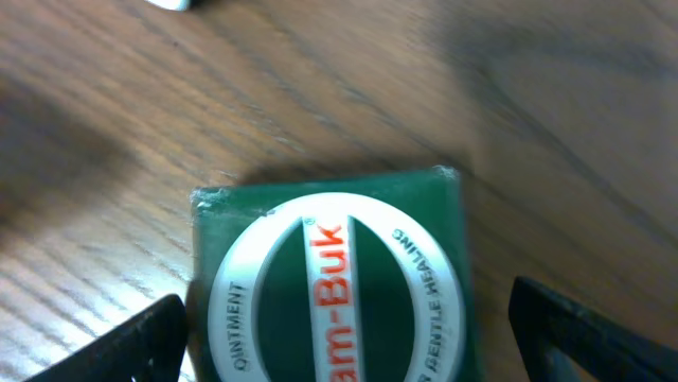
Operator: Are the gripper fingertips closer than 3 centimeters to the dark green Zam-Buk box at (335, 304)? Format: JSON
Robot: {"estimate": true}
